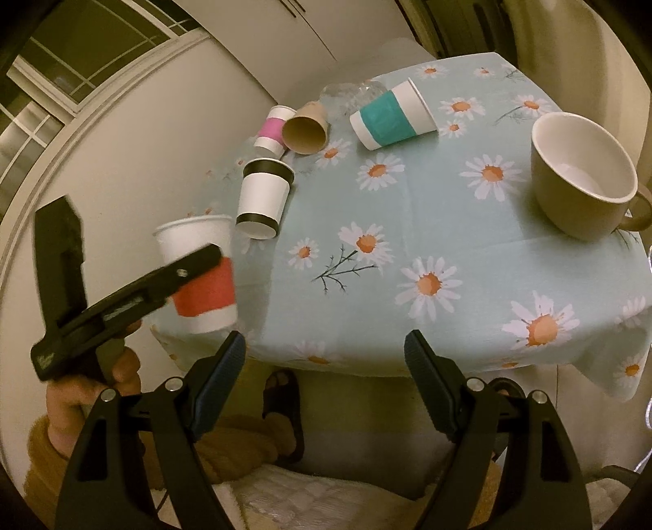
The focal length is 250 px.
[INFO] pixel (159,174) camera range: 771 mm.
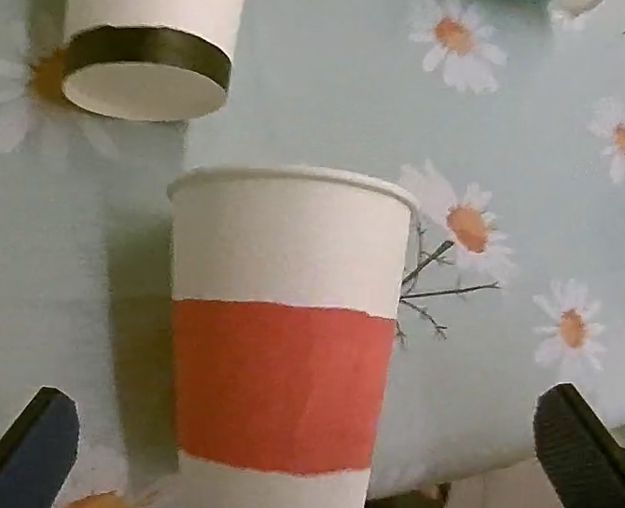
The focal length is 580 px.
[INFO] pixel (531,432) camera range: 234 mm.
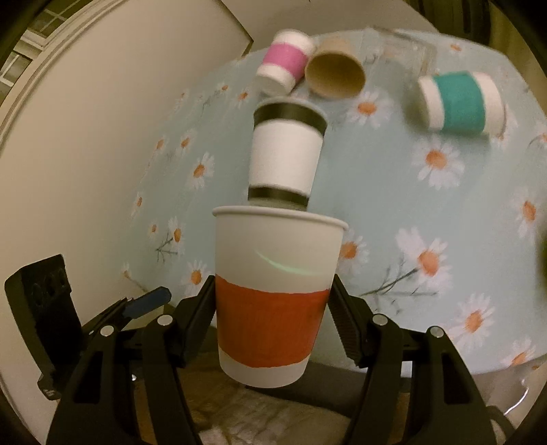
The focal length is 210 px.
[INFO] pixel (399,281) camera range: 145 mm.
